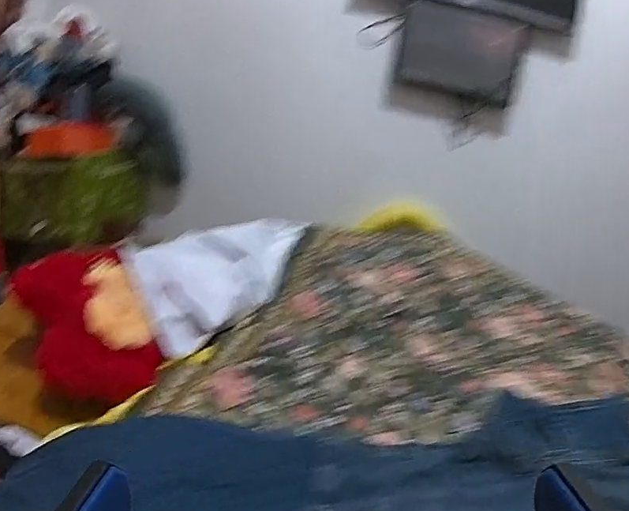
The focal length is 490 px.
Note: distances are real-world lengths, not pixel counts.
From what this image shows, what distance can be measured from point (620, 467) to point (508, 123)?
1.304 m

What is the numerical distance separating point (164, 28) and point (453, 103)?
108.2 cm

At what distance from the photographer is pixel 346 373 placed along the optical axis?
0.588 metres

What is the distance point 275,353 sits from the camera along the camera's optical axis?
2.059ft

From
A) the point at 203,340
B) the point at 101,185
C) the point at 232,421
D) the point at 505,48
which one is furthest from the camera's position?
the point at 101,185

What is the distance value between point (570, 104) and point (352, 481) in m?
1.478

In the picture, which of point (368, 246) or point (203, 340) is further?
point (368, 246)

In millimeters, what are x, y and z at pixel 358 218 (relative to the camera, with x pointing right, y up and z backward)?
(154, 132, -1704)

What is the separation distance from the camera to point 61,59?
4.711ft

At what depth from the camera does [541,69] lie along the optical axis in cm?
140.9

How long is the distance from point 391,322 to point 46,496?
0.562m

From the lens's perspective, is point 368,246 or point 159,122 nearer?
point 368,246

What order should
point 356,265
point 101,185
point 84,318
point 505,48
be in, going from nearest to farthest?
point 84,318 < point 356,265 < point 505,48 < point 101,185

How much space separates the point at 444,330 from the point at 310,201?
1.027 m

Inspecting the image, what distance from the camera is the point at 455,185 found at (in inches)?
62.71

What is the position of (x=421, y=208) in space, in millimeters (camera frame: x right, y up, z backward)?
(366, 168, -1642)

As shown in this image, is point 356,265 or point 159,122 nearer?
point 356,265

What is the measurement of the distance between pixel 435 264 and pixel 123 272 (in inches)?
21.73

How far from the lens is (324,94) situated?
1605mm

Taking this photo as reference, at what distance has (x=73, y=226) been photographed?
56.52 inches

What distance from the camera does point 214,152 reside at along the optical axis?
174.5 cm

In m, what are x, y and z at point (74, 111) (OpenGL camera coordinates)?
(-0.759, 0.481, -1.374)

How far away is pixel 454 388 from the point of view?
21.96 inches
